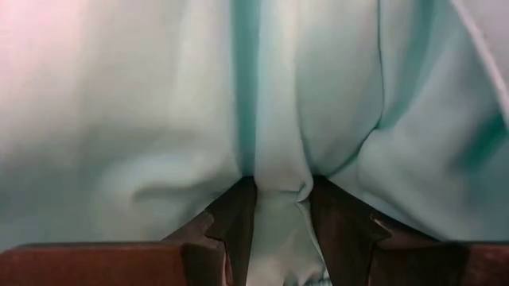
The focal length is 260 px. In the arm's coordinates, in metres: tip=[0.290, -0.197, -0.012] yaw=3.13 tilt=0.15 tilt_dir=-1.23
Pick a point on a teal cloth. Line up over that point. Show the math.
Teal cloth: pixel (277, 179)
Where the gripper would land: (280, 190)
Offset right in the picture ≈ -0.001 m
Offset up in the picture ≈ 0.007 m
Picture right, in the arm's axes = (cos(yaw), sin(yaw)) = (cos(3.13), sin(3.13)) = (-1.000, 0.012)
Picture up, in the arm's axes = (-sin(yaw), cos(yaw)) = (-0.012, -1.000)
Move = offset right × picture right + offset up × picture up = -0.001 × (-1.000, 0.012) + 0.007 × (-0.012, -1.000) = (0.001, -0.007) m
Target = tip + move = (0.290, -0.197) + (0.001, -0.007) = (0.291, -0.204) m
Distance to move = √(0.001² + (-0.007)²) = 0.007 m
Lined up before the move (within 0.02 m)? 0.007 < 0.02, so yes
